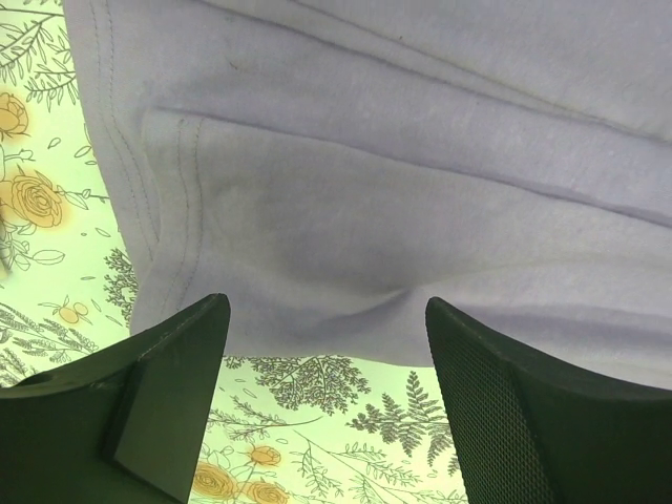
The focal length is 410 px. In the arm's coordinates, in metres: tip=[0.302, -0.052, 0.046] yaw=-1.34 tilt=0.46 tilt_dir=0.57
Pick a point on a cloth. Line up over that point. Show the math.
Cloth: pixel (339, 163)
Going straight down, the gripper lands at: (335, 270)
Gap right in the picture ~ 0.001 m
Gap up in the picture ~ 0.045 m
Picture right, in the arm's axes = (cos(yaw), sin(yaw)) = (cos(-1.34), sin(-1.34)) = (0.229, -0.973)
Picture up, in the arm's axes = (-sin(yaw), cos(yaw)) = (0.973, 0.229)
Move = gap right * picture right + gap up * picture up = 0.001 * (0.229, -0.973) + 0.045 * (0.973, 0.229) = (0.044, 0.009) m
Goal = tip + move = (0.302, -0.052) + (0.044, 0.009) = (0.346, -0.043) m
Distance to move = sqrt(0.044**2 + 0.009**2) = 0.045 m
Lined up already (within 0.02 m)? 0.045 >= 0.02, so no
